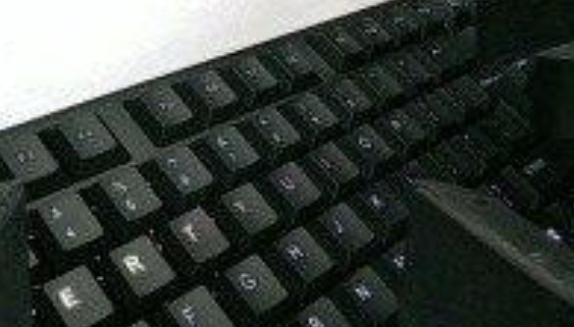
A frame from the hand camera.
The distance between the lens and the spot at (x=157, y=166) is 7.0 inches.
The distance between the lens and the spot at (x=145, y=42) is 9.6 inches.
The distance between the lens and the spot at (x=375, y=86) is 9.5 inches.
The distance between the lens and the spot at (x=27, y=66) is 8.3 inches.
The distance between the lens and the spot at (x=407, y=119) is 9.3 inches.
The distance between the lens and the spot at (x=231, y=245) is 6.8 inches.
